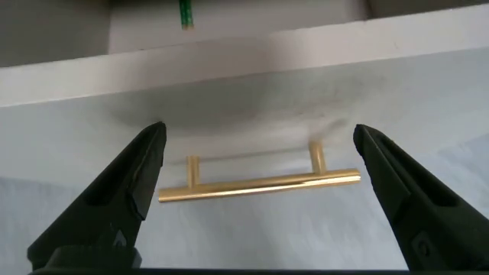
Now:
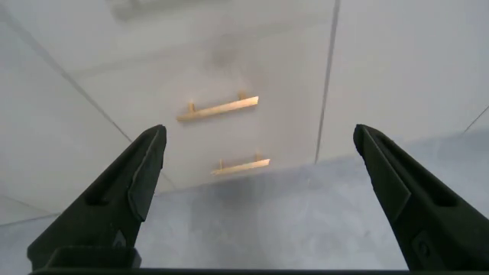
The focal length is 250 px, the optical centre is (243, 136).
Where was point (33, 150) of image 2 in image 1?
out of view
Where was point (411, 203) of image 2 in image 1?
on the gripper
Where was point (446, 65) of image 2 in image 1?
out of view
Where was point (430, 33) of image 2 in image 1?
out of view
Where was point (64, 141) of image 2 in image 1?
out of view
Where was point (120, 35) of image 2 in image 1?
out of view
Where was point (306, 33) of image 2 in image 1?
out of view
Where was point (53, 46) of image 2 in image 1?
out of view
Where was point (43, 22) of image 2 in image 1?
out of view
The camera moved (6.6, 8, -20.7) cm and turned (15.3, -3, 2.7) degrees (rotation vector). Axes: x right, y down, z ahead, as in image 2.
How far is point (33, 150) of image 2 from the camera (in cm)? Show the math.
Match in image 1: out of view, so can't triangulate
Estimated depth ≈ 51.3 cm
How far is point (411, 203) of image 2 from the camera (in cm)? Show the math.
Match in image 1: it moves with the camera, so can't triangulate
Estimated depth ≈ 8.2 cm
